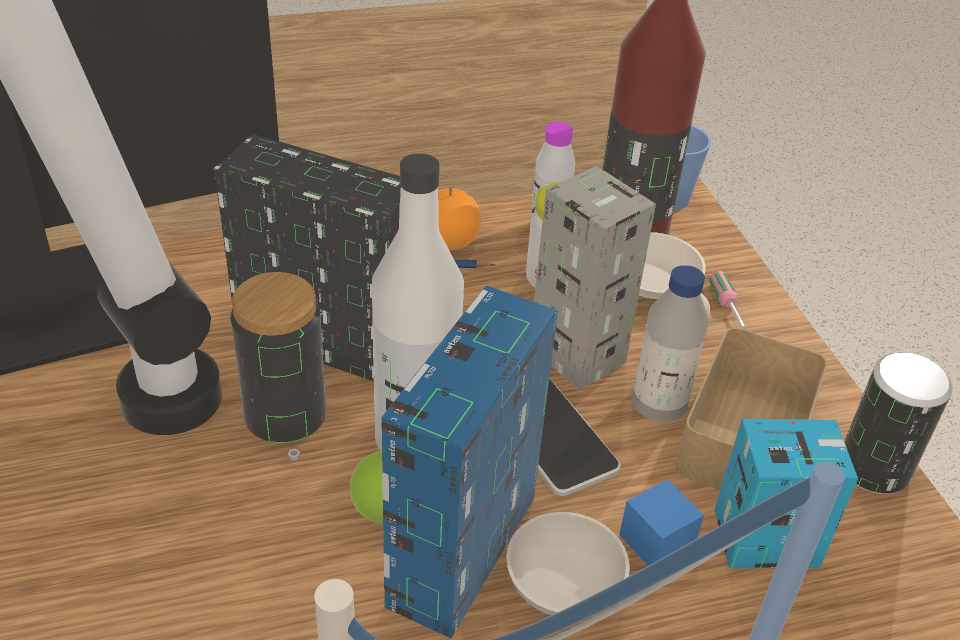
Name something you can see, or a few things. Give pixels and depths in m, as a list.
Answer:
- bottle [412, 288]: 0.862 m

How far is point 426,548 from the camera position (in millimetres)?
798

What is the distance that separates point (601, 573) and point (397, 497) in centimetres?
22.2

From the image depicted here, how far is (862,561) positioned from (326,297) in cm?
53.3

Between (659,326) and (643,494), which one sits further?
(659,326)

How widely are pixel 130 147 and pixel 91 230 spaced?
0.22 m

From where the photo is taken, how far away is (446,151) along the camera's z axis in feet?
5.04

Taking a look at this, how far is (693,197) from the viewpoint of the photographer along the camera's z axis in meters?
1.34

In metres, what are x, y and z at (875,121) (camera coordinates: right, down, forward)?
(1.223, -0.614, 3.361)

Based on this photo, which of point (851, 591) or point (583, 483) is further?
point (583, 483)

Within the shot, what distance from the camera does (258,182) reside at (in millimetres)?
965

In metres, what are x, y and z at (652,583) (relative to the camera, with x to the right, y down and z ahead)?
(0.081, 0.123, 0.509)

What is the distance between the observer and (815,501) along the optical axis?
1.425ft

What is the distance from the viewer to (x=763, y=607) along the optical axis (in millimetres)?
490

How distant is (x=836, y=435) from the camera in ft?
2.89

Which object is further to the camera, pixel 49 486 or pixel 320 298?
pixel 320 298

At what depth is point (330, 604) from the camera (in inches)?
24.91

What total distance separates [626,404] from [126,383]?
0.47 m
